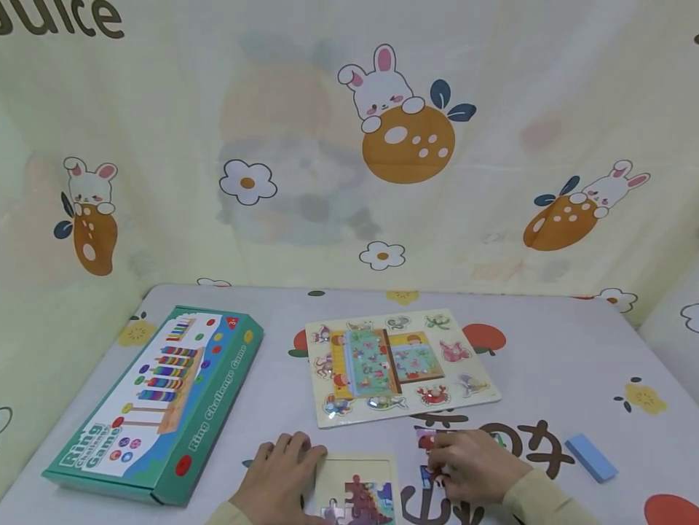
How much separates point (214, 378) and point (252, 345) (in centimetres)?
9.7

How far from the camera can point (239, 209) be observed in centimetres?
61.8

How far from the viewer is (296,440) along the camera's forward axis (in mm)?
475

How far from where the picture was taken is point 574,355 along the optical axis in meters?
0.673

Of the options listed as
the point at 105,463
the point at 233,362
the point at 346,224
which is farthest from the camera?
the point at 346,224

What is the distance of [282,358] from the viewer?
631 mm

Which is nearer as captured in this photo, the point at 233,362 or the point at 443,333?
the point at 233,362

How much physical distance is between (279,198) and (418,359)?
397 millimetres

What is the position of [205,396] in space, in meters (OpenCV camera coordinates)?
(-0.208, 0.215, 0.517)

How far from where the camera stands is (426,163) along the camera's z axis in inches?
21.52

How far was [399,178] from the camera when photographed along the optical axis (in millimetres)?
571

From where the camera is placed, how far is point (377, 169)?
22.03 inches

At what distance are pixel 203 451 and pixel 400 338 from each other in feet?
1.229

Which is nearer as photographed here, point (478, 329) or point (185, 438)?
point (185, 438)

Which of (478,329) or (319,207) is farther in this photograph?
(478,329)

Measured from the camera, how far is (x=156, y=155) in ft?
1.799

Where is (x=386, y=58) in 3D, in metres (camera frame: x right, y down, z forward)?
(0.045, -0.279, 0.442)

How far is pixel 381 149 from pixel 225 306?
470mm

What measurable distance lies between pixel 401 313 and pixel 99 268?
54.8 cm

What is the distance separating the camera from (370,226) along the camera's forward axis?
25.68 inches

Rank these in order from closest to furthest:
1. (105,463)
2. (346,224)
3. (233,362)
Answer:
1. (105,463)
2. (233,362)
3. (346,224)

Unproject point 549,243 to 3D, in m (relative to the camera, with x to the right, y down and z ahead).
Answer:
(0.383, -0.040, 0.687)

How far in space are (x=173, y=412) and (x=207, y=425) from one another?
0.167 feet
